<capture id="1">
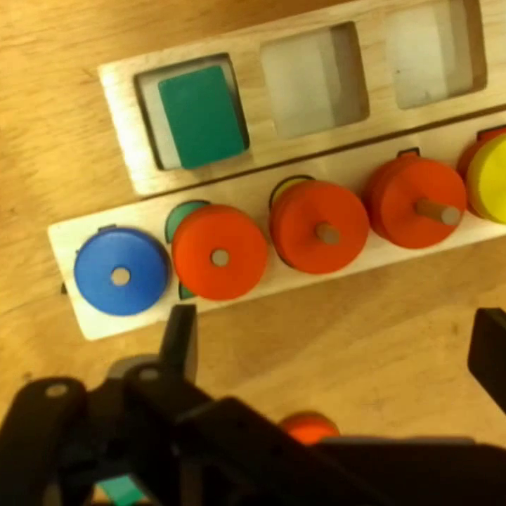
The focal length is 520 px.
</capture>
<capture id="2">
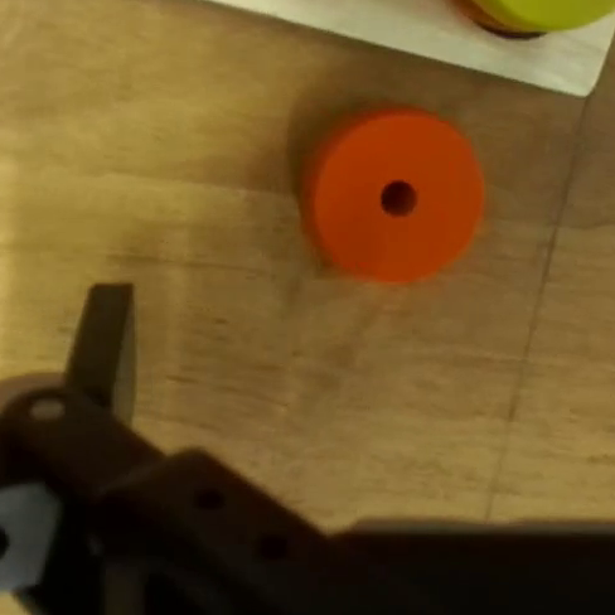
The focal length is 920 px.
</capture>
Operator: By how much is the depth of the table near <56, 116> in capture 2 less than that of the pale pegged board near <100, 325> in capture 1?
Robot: 3.9 cm.
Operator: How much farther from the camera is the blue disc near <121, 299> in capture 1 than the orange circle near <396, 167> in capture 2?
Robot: 2.8 cm.
